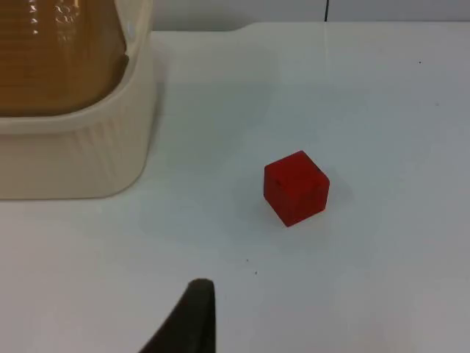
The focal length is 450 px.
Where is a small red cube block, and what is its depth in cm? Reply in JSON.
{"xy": [295, 187], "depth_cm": 44.7}
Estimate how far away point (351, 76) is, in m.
0.651
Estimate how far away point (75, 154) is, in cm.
46.5
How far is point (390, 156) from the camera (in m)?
0.545
